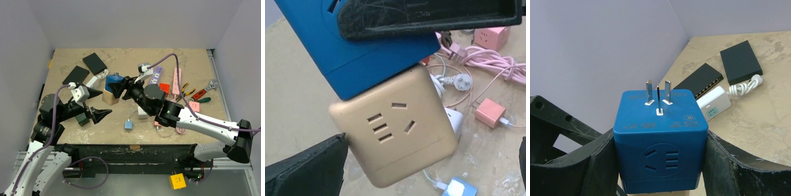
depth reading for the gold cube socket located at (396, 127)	0.15m.
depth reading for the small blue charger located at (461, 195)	0.40m.
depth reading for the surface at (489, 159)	0.46m.
